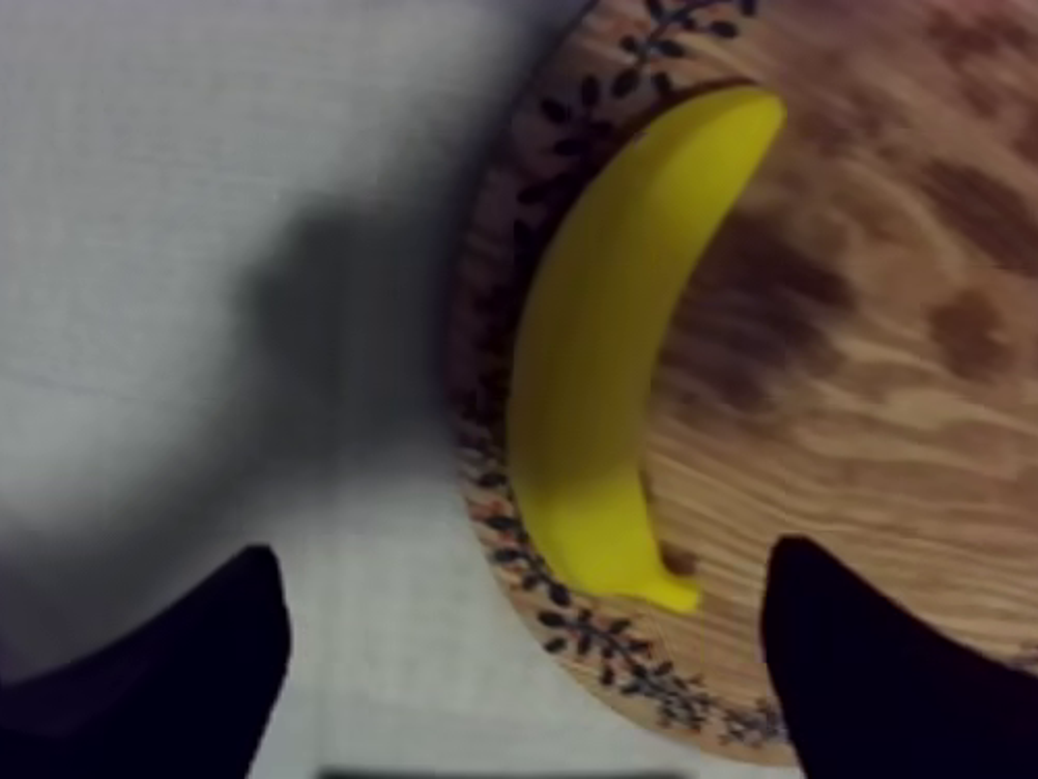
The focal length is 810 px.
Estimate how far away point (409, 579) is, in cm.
24.1
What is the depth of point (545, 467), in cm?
19.1
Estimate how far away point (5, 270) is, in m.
0.199
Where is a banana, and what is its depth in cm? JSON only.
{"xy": [639, 228], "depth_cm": 17.9}
